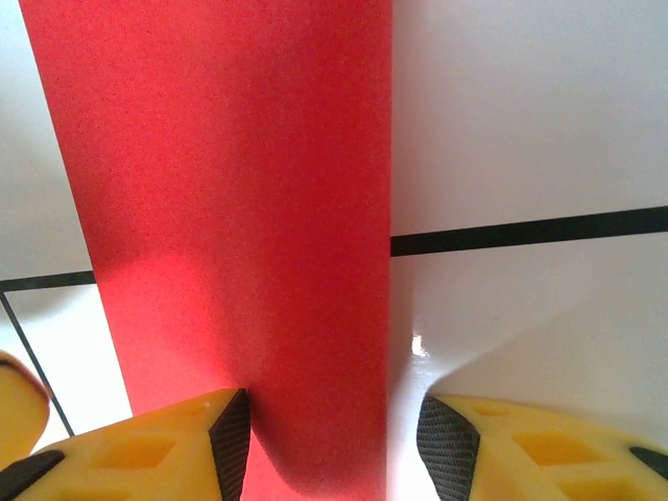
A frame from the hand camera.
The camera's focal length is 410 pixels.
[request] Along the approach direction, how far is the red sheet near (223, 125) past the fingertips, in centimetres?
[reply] 1.1 centimetres.
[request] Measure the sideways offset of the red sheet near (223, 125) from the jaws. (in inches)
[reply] Left by 0.9 inches.
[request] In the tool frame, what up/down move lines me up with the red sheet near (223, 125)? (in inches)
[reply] Up by 2.4 inches.
